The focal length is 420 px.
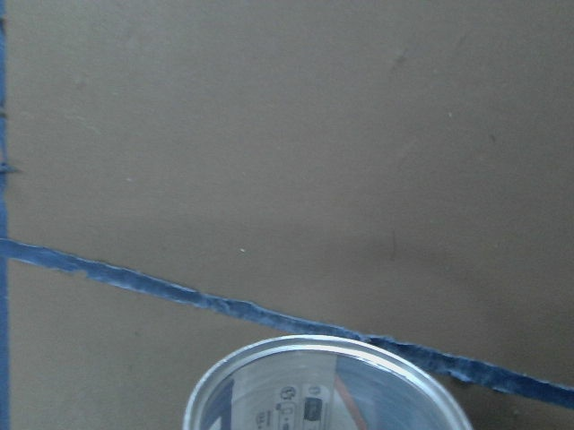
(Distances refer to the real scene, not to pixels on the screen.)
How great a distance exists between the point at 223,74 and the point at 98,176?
69 millimetres

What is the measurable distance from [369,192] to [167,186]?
0.081m

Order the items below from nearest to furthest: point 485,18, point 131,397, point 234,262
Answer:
point 485,18 → point 234,262 → point 131,397

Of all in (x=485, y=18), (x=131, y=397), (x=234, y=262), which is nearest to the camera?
(x=485, y=18)

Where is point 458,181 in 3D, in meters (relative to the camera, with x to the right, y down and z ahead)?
(0.060, -0.013, 0.147)

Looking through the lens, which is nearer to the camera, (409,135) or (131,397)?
(409,135)

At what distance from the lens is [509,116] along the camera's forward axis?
0.140m

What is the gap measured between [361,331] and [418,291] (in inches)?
1.08

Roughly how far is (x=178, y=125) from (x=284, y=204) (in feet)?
0.172

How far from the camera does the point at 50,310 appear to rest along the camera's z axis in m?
0.195

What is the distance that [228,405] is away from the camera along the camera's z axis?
0.144 metres

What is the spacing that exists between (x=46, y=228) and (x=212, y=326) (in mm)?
87

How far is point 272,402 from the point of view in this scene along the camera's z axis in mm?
146

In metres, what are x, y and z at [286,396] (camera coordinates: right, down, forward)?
(0.000, 0.063, 0.146)

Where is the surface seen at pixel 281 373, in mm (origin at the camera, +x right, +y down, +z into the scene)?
(-2, 54, 144)

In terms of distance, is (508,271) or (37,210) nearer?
(508,271)

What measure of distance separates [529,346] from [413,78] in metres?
0.106

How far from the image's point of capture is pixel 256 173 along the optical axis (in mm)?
162

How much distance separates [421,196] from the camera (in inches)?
5.94

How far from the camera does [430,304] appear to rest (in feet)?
0.517

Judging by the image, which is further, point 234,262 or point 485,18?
point 234,262

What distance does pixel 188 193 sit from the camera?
169 millimetres

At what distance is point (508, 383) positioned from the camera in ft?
0.516
